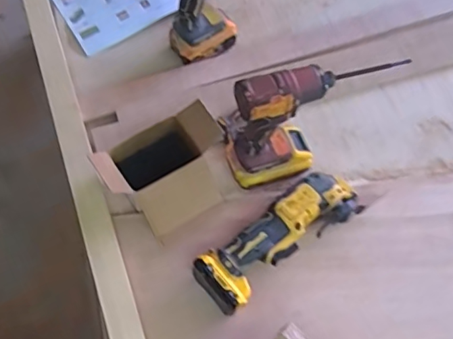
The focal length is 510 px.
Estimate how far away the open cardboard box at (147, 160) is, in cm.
77.4
